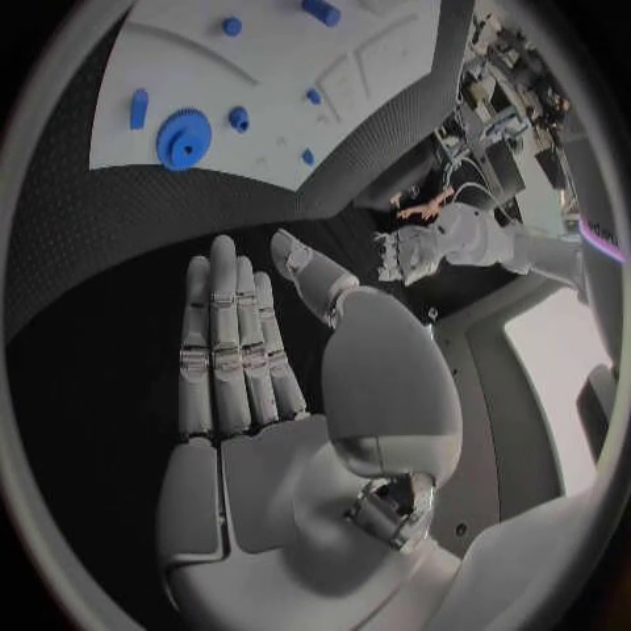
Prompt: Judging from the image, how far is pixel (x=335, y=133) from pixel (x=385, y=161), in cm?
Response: 37.9cm

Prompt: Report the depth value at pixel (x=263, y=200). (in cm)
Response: 34.9cm

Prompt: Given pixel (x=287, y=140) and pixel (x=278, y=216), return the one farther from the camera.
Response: pixel (x=278, y=216)

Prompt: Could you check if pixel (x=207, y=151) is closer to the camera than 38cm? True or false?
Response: true

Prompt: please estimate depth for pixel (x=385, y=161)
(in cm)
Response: 52.7cm

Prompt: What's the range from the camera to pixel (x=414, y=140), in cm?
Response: 46.0cm

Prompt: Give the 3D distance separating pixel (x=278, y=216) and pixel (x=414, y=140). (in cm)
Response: 55.2cm

